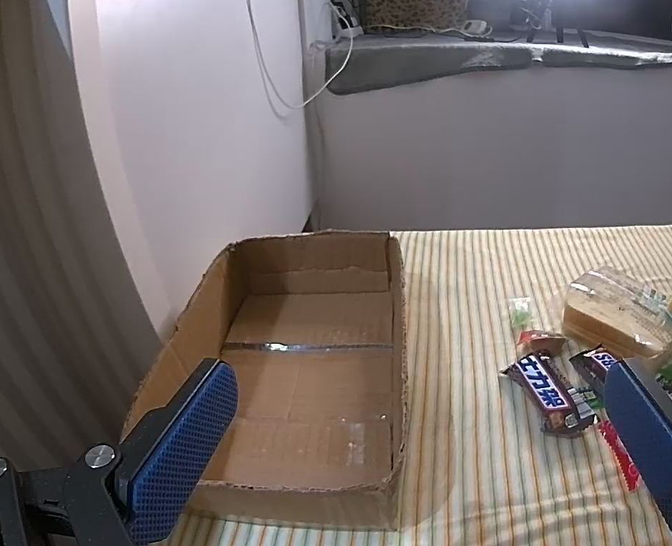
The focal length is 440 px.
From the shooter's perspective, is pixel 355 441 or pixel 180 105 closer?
pixel 355 441

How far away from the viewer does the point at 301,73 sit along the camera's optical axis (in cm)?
80.5

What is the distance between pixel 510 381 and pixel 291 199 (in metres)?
0.558

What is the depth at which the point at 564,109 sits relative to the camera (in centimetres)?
76.5

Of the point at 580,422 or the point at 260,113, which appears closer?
the point at 580,422

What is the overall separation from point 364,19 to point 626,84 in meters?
0.918

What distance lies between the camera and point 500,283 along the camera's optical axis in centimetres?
41.1

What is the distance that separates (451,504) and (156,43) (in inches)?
16.50

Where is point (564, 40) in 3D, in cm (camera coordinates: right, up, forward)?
(49.1, 51.8, 78.2)

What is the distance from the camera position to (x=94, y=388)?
418 millimetres

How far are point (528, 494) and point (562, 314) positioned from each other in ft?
0.620

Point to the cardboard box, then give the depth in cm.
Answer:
(301, 372), 34.5 cm

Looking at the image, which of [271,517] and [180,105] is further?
[180,105]

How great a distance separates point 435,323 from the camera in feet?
1.247

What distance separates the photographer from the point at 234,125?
529 millimetres

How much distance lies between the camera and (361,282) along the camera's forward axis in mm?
422

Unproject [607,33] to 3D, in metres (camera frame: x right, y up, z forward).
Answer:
(0.974, 0.889, 1.223)

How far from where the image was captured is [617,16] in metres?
1.179
